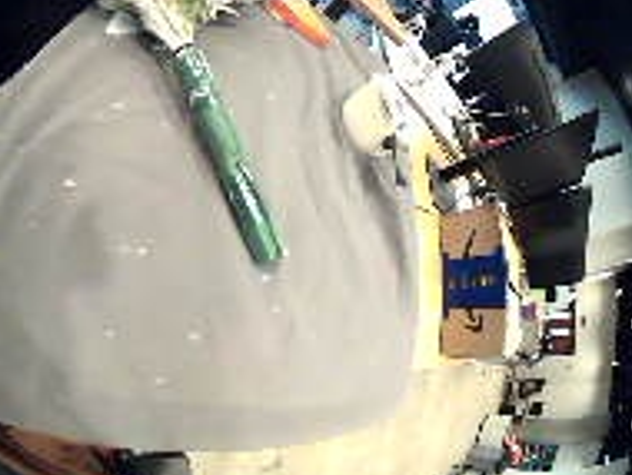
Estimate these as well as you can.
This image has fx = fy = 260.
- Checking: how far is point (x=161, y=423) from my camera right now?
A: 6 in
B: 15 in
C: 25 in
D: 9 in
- A
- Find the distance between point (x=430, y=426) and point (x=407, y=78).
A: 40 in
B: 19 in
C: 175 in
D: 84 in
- D
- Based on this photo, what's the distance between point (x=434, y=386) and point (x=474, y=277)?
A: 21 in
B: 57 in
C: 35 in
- B
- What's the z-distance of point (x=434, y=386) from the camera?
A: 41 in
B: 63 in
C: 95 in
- B
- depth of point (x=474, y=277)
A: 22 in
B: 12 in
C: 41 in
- A
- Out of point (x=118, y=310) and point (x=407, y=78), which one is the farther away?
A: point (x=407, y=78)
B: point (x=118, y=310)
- A
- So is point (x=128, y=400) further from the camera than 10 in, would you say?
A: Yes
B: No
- B
